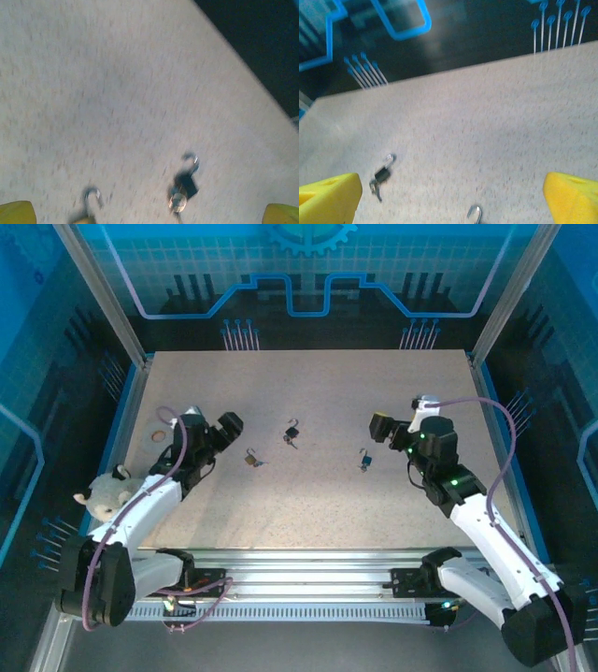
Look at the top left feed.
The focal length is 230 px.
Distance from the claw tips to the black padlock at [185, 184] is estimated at 22 cm.
